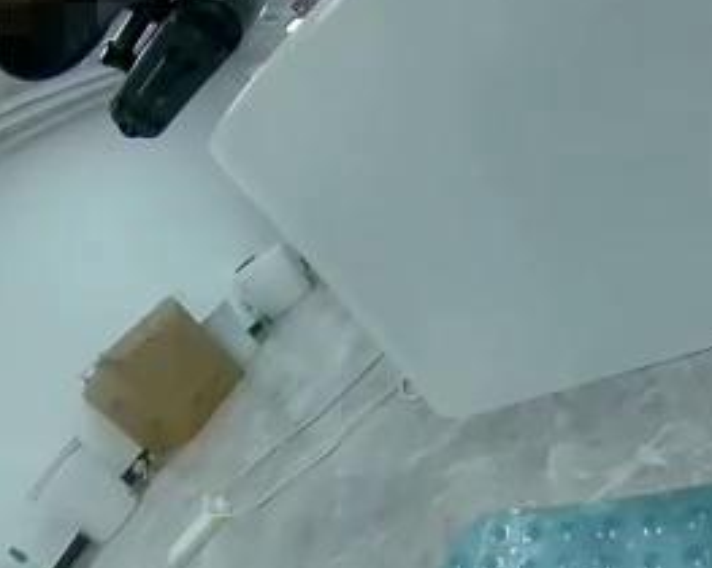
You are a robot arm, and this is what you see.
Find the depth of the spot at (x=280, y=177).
56.5 centimetres
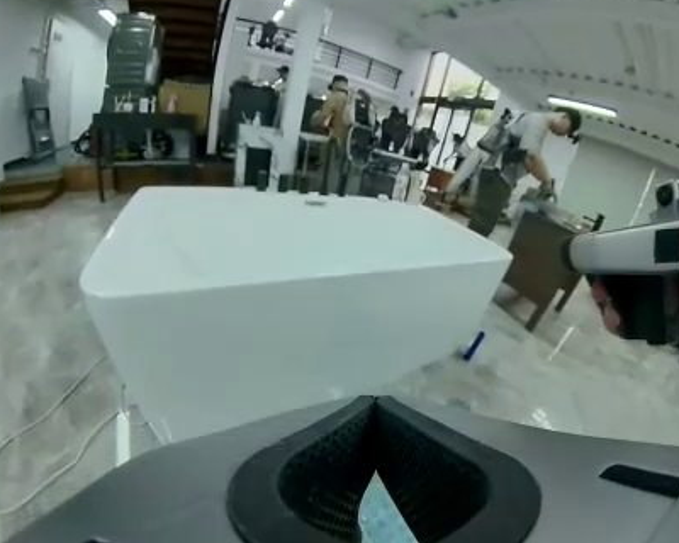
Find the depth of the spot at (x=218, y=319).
51.1 centimetres
